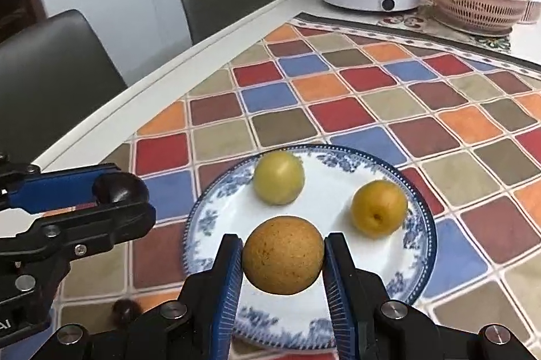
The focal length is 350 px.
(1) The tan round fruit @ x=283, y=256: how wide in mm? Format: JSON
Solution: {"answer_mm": 26}
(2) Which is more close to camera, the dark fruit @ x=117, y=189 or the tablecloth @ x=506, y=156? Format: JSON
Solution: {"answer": "dark fruit"}
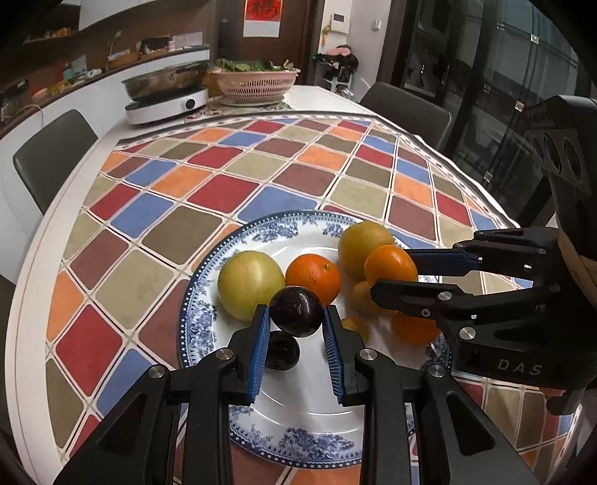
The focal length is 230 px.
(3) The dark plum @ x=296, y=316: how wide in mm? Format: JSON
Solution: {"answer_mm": 28}
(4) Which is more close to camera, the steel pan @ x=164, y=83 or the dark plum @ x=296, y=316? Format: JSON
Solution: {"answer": "dark plum"}
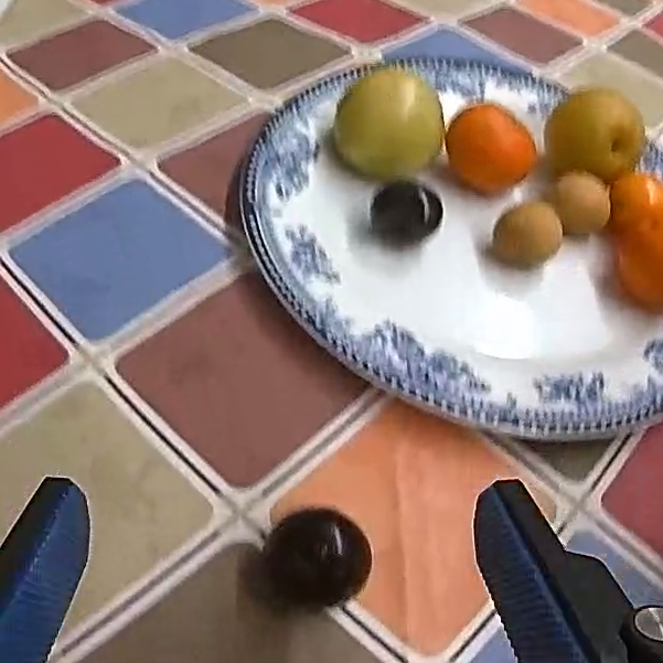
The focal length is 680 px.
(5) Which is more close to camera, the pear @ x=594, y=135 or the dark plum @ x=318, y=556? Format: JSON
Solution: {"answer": "dark plum"}
